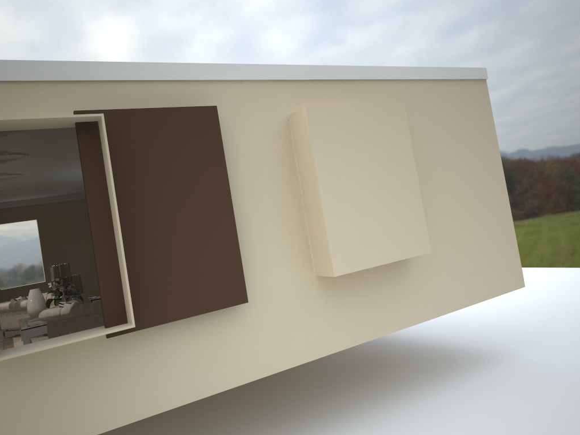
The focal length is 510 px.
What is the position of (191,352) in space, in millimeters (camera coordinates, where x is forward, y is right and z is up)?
(3632, -698, -954)

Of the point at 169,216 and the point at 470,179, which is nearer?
the point at 169,216

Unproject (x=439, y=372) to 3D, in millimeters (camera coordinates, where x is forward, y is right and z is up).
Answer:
(5419, 1576, -1632)

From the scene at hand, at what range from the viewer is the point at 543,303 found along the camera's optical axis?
7.56 m

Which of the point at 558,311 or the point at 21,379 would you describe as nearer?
the point at 21,379

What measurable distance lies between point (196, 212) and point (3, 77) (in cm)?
150

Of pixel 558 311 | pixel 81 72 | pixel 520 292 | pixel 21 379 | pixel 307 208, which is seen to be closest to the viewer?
pixel 21 379

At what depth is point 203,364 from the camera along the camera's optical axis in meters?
3.67

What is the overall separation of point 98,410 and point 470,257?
3.63 metres

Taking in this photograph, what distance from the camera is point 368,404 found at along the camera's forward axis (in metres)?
4.91

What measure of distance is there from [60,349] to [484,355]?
443cm

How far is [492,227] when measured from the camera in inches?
209

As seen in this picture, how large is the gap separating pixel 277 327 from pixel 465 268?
2160mm

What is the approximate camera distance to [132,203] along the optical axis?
3380mm

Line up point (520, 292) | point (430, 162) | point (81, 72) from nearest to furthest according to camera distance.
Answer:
1. point (81, 72)
2. point (430, 162)
3. point (520, 292)

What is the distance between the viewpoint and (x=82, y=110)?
339cm

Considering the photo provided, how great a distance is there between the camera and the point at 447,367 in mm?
5551

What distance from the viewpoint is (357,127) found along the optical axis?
13.7 feet

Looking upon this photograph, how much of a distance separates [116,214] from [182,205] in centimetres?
50

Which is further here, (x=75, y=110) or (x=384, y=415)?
(x=384, y=415)

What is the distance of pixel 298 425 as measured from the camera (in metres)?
4.70

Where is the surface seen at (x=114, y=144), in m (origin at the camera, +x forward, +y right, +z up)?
(3.35, -1.17, 0.48)

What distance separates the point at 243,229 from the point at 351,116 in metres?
1.30
